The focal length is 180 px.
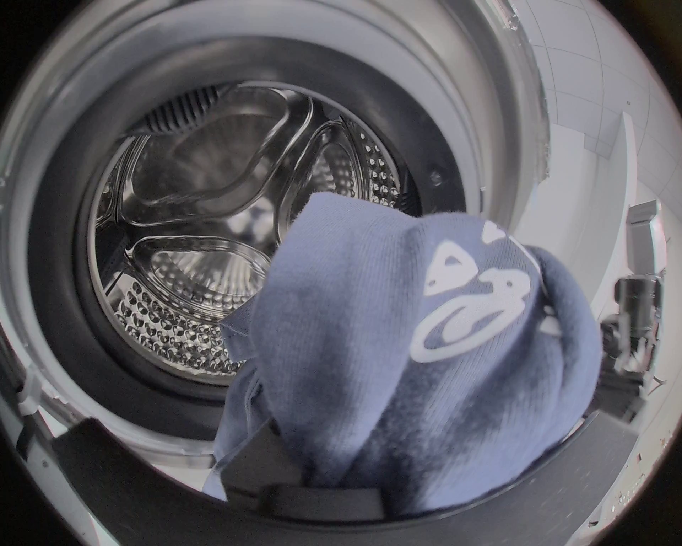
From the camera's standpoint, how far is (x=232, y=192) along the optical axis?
264 mm

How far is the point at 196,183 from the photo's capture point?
233 millimetres

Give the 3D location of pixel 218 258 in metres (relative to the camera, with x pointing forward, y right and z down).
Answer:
(0.317, -0.236, -0.027)

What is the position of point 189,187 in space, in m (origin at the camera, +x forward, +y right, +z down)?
(0.231, -0.246, -0.138)

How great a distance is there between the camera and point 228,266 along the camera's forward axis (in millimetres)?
332

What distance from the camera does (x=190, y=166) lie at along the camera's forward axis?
0.22 m

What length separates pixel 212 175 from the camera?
240mm

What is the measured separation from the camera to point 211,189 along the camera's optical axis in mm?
247

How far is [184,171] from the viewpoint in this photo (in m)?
0.22

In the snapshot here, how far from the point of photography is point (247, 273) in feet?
1.17

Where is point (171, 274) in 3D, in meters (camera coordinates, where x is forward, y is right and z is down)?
(0.284, -0.334, 0.003)

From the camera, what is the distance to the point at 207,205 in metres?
0.26
